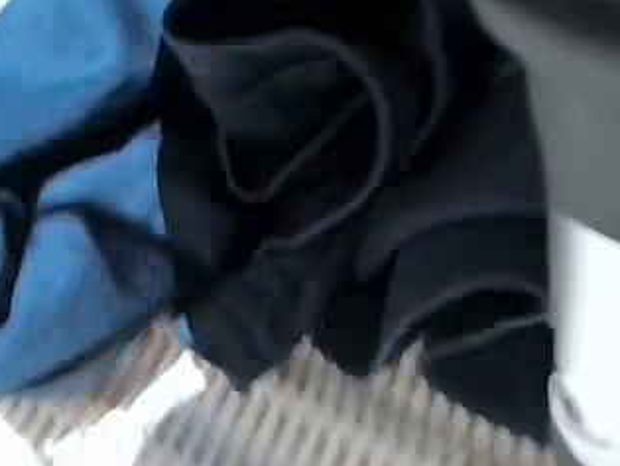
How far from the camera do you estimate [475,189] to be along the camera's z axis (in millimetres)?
114

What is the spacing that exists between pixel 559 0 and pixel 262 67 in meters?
0.09

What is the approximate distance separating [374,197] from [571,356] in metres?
0.07

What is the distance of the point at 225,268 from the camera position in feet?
0.50

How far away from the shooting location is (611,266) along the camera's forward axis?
7.0 cm

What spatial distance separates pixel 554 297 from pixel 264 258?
3.10 inches

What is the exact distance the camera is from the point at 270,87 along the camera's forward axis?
13.6 cm

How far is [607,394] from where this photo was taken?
0.08 meters

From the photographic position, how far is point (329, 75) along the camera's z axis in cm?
13.6

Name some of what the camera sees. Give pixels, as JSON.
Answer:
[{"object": "black garment", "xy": [313, 162]}]

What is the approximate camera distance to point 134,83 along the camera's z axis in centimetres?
15.7

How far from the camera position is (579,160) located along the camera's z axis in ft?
0.21

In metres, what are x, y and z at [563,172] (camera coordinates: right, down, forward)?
(0.027, -0.007, 0.067)

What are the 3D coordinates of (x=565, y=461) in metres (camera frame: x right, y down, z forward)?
(0.037, 0.033, 0.095)

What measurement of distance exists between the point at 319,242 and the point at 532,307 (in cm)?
4.8
